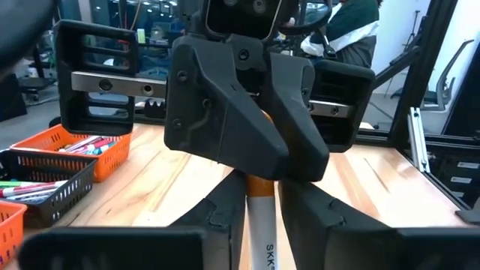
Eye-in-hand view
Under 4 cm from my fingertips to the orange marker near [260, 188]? Yes.
